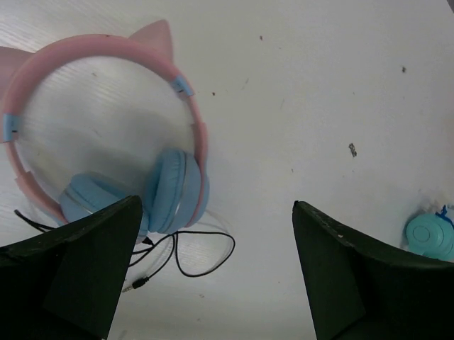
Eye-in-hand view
If the robot grabbed at the view's centre and missed the pink cat ear at <154, 35>, on which side of the pink cat ear at <154, 35> did that attempt land, left or right? right
Which way do you tap the pink cat ear at <154, 35>, right or left in this view, to open the gap between it and the pink cat-ear headband at <24, 69>? right
Quick one: tapping the pink cat-ear headband at <24, 69> to move it nearer the headphones at <177, 187>. left or right side, as seen in the image? left
